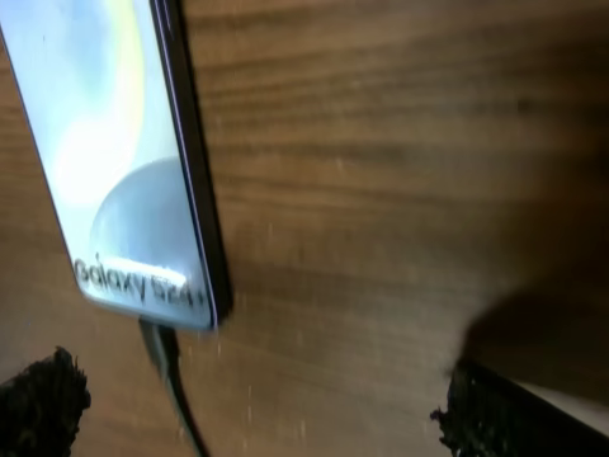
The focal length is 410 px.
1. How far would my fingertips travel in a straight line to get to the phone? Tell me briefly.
It's 10.0 centimeters.
